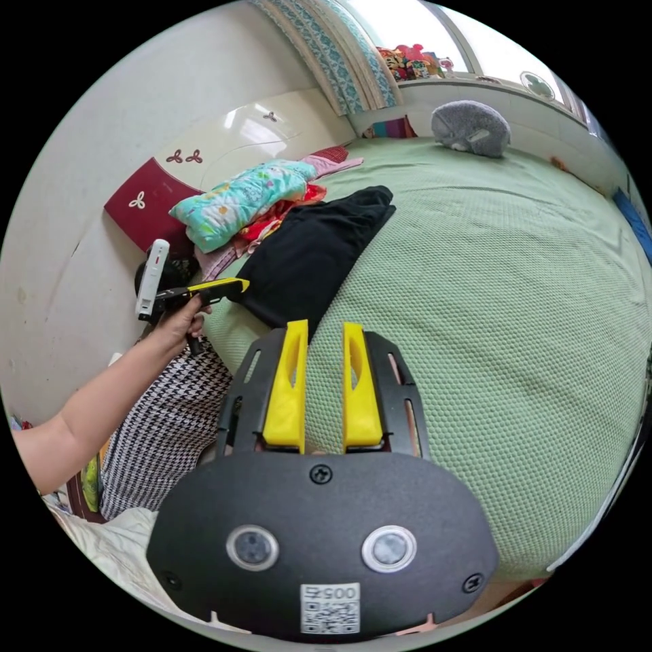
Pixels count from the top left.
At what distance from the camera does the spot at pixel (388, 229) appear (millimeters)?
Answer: 389 mm
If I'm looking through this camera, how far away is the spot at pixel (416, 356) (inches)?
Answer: 9.7 in
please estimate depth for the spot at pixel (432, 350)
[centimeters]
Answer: 24.0 cm
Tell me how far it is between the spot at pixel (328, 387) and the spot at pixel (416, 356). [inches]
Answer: 5.2 in
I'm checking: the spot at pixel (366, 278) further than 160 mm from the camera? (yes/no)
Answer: yes
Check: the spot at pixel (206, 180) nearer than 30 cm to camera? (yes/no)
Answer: no
